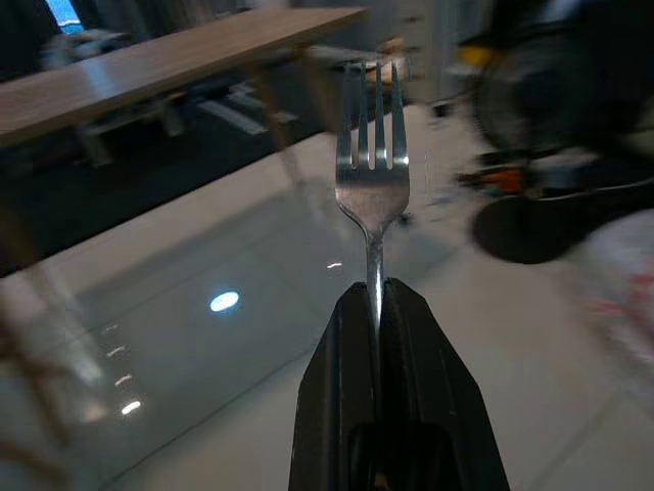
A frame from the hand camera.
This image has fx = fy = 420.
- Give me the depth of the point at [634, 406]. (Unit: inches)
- 33 inches
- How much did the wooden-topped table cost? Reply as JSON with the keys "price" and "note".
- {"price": null, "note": "The photo can't show what the table cost."}
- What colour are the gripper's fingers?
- Black
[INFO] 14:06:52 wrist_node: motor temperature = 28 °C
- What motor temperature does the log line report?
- The log line reports a motor temperature of 28 °C.
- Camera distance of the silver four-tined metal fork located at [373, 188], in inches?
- 5 inches
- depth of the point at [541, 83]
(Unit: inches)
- 39 inches
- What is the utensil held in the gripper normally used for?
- Picking up and eating food
